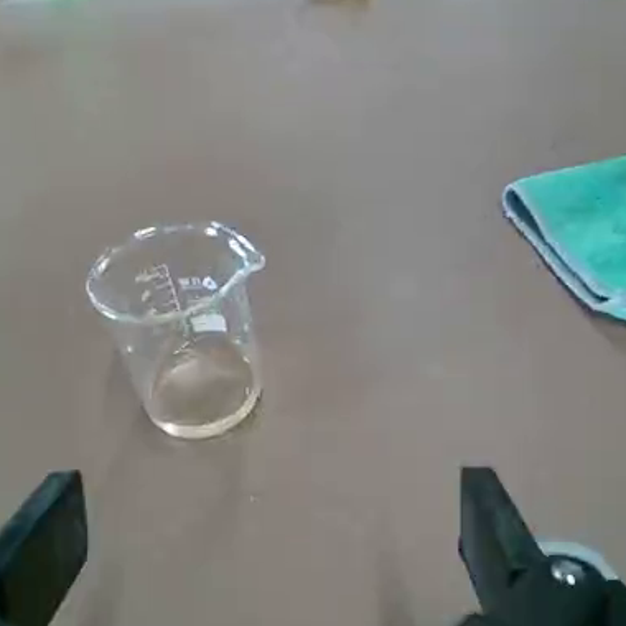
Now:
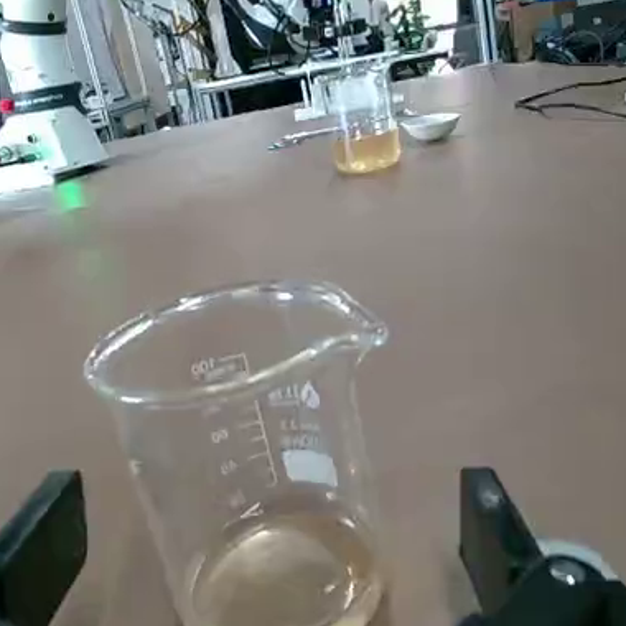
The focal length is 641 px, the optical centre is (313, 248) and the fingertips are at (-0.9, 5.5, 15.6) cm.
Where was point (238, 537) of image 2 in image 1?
[175, 362]
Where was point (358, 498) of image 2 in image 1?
[254, 340]
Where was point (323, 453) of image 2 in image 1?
[221, 315]
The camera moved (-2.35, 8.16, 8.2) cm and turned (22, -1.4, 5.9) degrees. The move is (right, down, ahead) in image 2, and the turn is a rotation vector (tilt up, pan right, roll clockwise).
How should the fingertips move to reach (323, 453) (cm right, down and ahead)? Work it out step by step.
Match in image 1: (221, 315)
Lens distortion: small
With the camera's turn undone = (221, 315) rotated by (-22, 1.4, -5.9) degrees = (248, 597)
Shift in y = 597 - 453 = 144 px
Pixels from centre = 597 - 248 = 349 px
Depth = (focal length * move down - pixels from centre * move ahead) / shift = (641 * 8.16 - 349 * 8.2) / 144 = (5230.56 - 2861.8) / 144 = 2368.76 / 144 = 16.4 cm
Right of the camera = (x - centre x) * depth / focal length = (323 - 313) * 16.4 / 641 = 0.3 cm
Down from the camera = (y - centre y) * depth / focal length = (453 - 248) * 16.4 / 641 = 5.2 cm
From the fingertips = (right, down, depth) - fingertips = (0.3, 5.2, 16.4) - (-0.9, 5.5, 15.6) = (1.2, -0.3, 0.8) cm
Between the fingers? maybe
